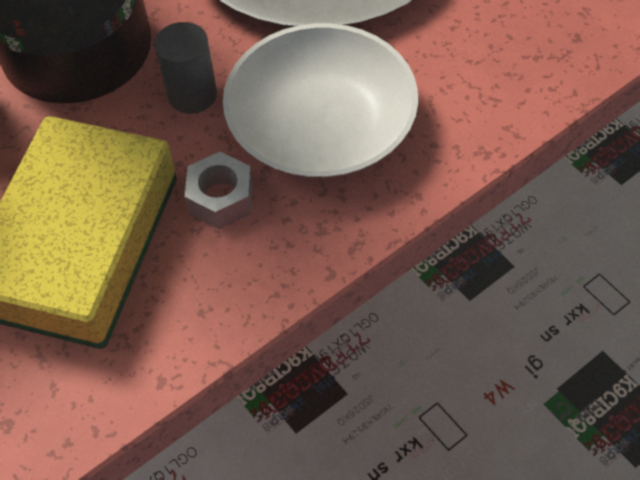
A gripper closing on the cylinder needs an opening of about 0.027 m.
The nut is roughly 0.034 m across.
The depth of the cylinder is 0.514 m.
At full length, the cylinder measures close to 0.050 m.
